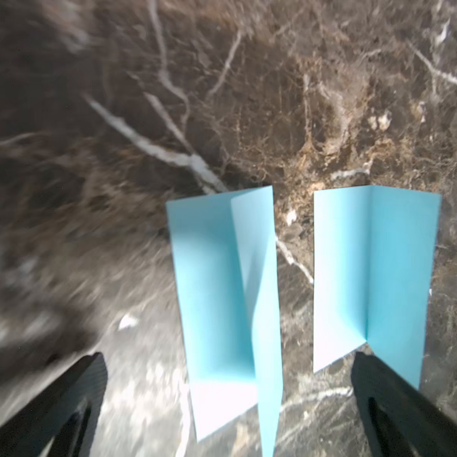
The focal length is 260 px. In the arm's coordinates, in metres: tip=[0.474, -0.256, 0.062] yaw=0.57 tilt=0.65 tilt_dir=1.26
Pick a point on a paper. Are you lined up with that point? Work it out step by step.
Paper: at (222, 226)
Going straight down, the gripper lands at: (192, 324)
Gap right in the picture ~ 0.016 m
Gap up in the picture ~ 0.046 m
Picture right, in the arm's axes = (cos(yaw), sin(yaw)) = (cos(0.57), sin(0.57)) = (0.842, 0.540)
Picture up, in the arm's axes = (-sin(yaw), cos(yaw)) = (-0.540, 0.842)
Move = gap right * picture right + gap up * picture up = 0.016 * (0.842, 0.540) + 0.046 * (-0.540, 0.842) = (-0.011, 0.047) m
Target = tip + move = (0.474, -0.256) + (-0.011, 0.047) = (0.463, -0.209) m
Length of the move = sqrt((-0.011)**2 + 0.047**2) = 0.048 m
Lined up (within 0.02 m)? 0.048 >= 0.02, so no
